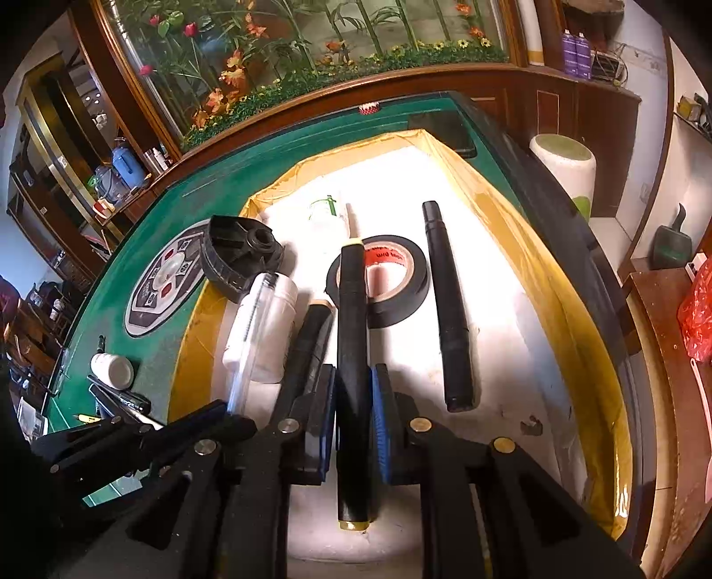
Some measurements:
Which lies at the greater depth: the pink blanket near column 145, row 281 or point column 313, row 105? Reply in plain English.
I don't see a pink blanket.

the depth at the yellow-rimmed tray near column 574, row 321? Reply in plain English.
That's 7.4 cm.

